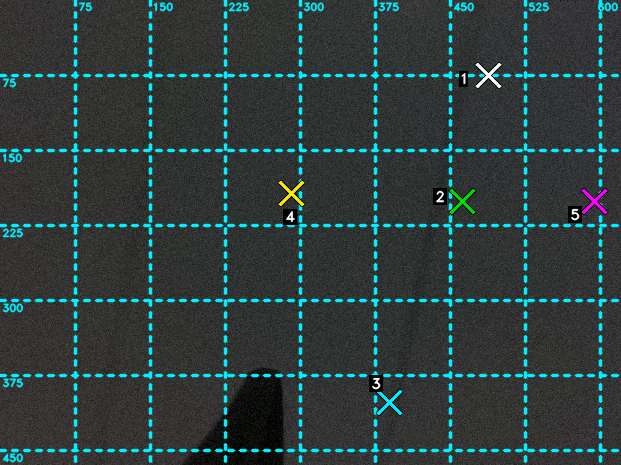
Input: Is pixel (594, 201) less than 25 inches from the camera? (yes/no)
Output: yes
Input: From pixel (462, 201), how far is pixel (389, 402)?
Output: About 5.6 inches, straight-line.
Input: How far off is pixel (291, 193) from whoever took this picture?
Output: Somewhere near 15.8 inches.
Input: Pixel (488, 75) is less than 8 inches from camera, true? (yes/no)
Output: no
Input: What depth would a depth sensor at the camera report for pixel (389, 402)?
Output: The depth is 15.7 inches.
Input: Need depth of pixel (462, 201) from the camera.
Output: Pixel (462, 201) sits about 14.8 inches away.
